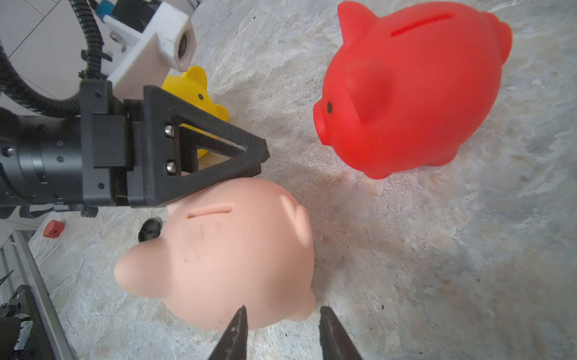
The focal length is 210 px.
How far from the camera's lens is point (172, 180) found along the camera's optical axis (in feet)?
0.451

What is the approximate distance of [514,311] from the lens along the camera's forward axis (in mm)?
138

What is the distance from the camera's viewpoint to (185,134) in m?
0.167

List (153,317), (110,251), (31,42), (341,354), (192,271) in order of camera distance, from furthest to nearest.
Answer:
(31,42)
(110,251)
(153,317)
(192,271)
(341,354)

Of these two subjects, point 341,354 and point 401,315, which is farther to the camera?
point 401,315

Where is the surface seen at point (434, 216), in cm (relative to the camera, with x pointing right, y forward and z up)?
(12.1, 17.9, -2.9)

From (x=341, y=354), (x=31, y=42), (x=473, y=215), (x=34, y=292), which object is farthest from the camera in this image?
(x=31, y=42)

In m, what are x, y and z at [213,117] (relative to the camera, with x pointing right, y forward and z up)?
(-0.055, 0.156, 0.042)

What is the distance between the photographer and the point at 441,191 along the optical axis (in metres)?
0.186

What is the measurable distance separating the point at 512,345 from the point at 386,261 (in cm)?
8.2

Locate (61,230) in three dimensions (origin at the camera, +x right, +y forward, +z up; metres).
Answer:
(-0.447, 0.402, -0.093)

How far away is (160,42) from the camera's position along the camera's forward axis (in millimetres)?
181

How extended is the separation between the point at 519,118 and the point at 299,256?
0.715ft

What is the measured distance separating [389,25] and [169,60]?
17.8cm

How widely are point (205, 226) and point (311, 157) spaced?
15.8 cm

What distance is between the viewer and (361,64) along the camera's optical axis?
0.429 ft

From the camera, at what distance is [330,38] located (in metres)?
0.334

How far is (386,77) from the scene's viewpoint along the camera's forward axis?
0.130 meters

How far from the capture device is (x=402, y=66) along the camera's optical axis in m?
0.131

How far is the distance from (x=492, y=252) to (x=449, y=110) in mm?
104

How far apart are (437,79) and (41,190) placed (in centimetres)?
25.4

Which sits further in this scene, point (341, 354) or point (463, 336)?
point (463, 336)

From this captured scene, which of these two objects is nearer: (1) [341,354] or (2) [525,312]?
(1) [341,354]
